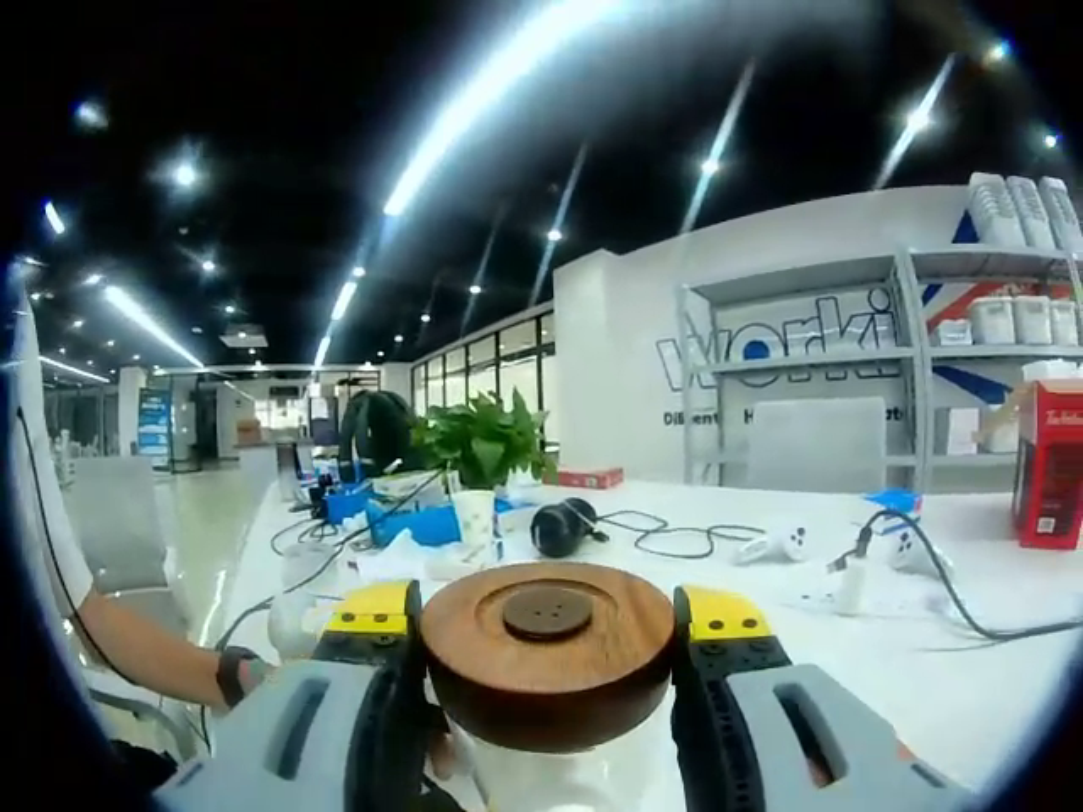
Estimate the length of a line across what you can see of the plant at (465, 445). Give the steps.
Actual span ≈ 28.5 cm
Edges: (423, 454), (539, 430)
Span in pixels = sqrt((539 - 423)^2 + (454 - 430)^2) = 118 px
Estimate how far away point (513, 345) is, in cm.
492.9
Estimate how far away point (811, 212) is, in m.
1.832
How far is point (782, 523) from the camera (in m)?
0.597
